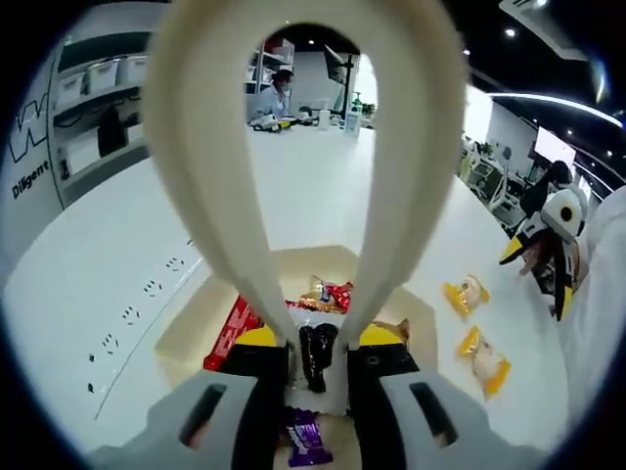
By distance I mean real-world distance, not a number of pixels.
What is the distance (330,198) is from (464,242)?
0.260m

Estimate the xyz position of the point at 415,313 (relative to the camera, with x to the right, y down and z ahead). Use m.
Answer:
(0.085, 0.068, 0.155)

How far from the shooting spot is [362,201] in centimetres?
37.1

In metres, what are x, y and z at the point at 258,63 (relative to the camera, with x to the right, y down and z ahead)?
(-0.904, -2.642, 2.267)

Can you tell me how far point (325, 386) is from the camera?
0.100 metres

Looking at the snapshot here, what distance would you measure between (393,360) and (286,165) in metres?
0.485

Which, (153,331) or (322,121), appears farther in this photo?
(322,121)

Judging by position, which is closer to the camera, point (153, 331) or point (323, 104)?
point (153, 331)

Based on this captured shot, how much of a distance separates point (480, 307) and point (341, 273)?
0.621ft

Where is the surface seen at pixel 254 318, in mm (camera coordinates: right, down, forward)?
(-47, 63, 142)

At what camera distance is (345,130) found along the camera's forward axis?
1022 millimetres

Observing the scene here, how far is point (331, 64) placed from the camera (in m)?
1.337

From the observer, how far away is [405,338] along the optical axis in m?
0.143

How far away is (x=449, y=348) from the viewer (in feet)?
0.486

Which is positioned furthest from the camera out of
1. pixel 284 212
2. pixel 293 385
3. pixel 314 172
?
pixel 314 172

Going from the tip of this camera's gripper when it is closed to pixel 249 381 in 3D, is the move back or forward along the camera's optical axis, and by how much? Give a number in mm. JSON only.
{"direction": "back", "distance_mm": 67}

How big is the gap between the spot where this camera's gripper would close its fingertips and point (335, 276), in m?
0.076

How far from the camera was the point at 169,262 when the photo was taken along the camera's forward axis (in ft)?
0.634

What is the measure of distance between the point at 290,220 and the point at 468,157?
175.59 inches

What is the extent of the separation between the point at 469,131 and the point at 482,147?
124.4 cm

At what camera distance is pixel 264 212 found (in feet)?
0.996

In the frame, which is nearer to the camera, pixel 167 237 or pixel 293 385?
pixel 293 385

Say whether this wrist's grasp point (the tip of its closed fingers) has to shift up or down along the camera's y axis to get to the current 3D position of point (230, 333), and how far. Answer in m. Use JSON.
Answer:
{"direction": "down", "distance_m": 0.021}

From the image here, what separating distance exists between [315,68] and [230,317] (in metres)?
4.679

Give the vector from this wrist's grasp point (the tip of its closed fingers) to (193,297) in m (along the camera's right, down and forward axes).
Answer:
(-0.093, -0.003, 0.008)

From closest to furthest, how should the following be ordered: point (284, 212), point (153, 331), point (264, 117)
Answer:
1. point (153, 331)
2. point (284, 212)
3. point (264, 117)

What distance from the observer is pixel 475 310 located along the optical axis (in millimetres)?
183
